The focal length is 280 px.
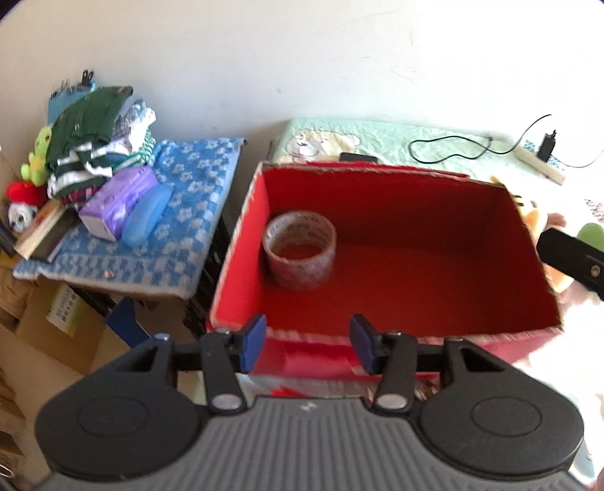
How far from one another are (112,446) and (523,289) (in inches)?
12.51

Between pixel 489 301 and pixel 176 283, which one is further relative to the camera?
pixel 176 283

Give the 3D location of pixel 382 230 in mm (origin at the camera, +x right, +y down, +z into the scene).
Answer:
(93, -23, 344)

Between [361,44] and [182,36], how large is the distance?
38.7 cm

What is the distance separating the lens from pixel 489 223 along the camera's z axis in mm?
299

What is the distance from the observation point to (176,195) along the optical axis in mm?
472

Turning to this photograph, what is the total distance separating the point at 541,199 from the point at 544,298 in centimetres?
39.3

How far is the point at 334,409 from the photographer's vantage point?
5.8 centimetres

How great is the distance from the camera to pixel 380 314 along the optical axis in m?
0.31

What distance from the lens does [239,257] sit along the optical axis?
0.755 ft

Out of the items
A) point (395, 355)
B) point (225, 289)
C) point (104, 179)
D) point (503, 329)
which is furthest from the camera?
point (104, 179)

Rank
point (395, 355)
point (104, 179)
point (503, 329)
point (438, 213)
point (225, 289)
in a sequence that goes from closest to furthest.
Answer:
point (395, 355) → point (225, 289) → point (503, 329) → point (438, 213) → point (104, 179)

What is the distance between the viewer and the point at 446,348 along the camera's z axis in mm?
82

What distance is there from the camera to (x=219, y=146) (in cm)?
55.8

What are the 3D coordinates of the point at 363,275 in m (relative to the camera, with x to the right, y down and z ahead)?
(0.067, 0.032, 0.340)

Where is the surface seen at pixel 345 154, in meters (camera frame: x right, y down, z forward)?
(0.067, -0.176, 0.494)

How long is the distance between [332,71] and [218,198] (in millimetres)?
359

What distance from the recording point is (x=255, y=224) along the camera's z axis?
0.906ft

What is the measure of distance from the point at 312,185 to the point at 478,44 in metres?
0.52

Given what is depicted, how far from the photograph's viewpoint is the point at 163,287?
352mm

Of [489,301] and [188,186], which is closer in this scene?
[489,301]

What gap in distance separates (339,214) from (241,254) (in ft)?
0.46

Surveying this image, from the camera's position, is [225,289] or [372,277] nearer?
[225,289]
